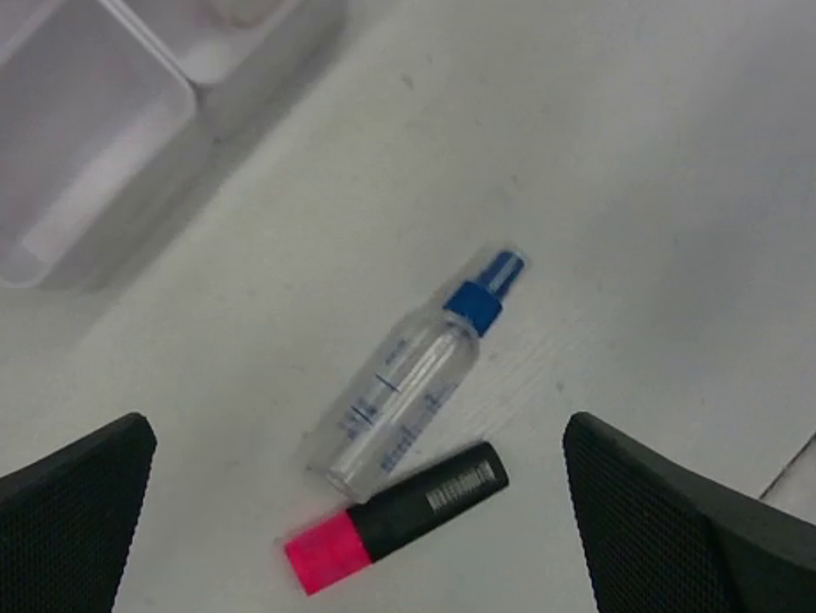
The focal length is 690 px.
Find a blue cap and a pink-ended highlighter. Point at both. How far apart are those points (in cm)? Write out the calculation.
Blue cap: pixel (476, 301), depth ≈ 30.1 cm
Pink-ended highlighter: pixel (370, 530), depth ≈ 30.4 cm
Gap across the image ≈ 11.1 cm
Depth gap = 30.4 - 30.1 = 0.3 cm
Straight-line distance = √(gap across the image² + depth gap²) = √(11.1² + 0.3²) = 11.1 cm
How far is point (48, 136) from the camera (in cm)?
26.7
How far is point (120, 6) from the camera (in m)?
0.219
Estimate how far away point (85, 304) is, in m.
0.305
